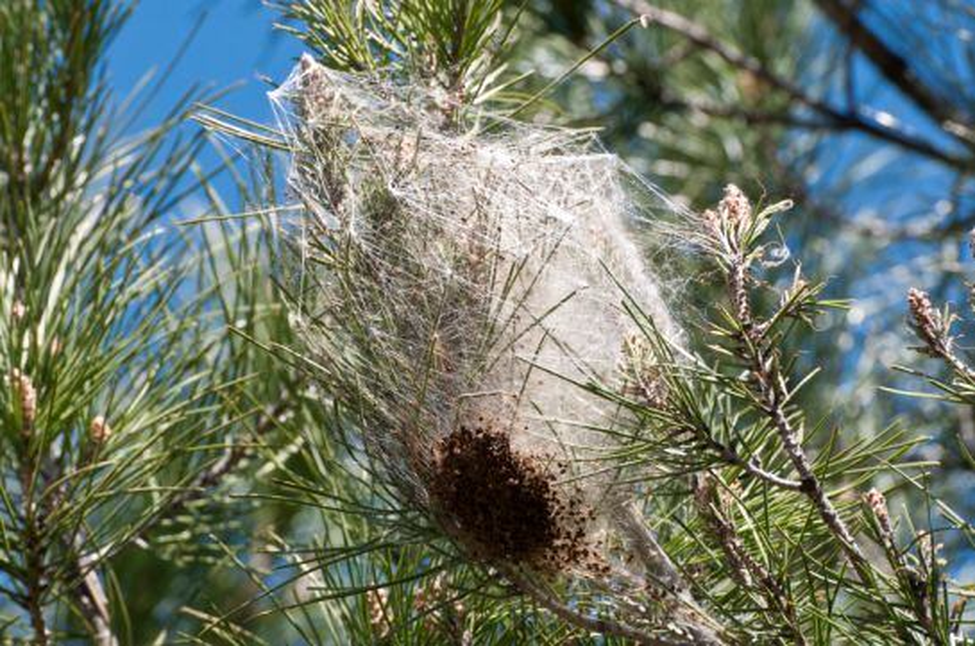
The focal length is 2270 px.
1. How long is the brown debris in nest at pixel (510, 503) at its longest point?
Around 70 mm.
2. How long is the pine bud at pixel (25, 396) in actual size?
Around 24 mm.
3. To grasp the pine bud at pixel (25, 396), what opening width is needed?
Around 8 mm.
4. Depth comparison between the pine bud at pixel (25, 396) and the brown debris in nest at pixel (510, 503): which is farther?
The pine bud.
